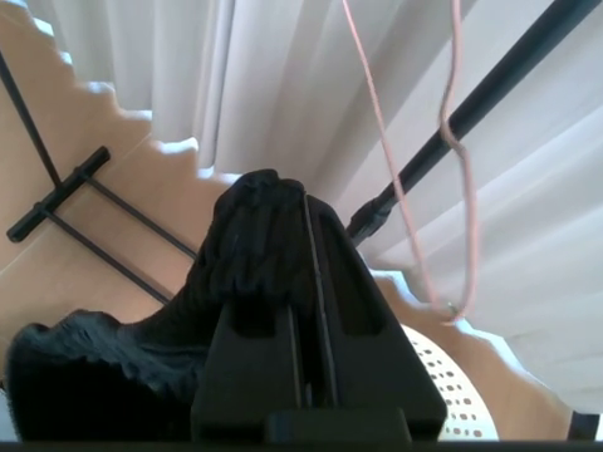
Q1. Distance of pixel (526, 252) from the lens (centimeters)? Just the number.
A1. 97.8

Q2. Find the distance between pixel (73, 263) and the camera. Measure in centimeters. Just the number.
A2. 111.2

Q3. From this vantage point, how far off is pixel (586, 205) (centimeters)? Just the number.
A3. 80.8

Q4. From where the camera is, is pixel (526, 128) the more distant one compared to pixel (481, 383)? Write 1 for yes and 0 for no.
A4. 0

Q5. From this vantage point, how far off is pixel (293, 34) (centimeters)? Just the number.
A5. 82.7

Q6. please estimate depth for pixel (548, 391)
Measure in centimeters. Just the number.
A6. 137.0

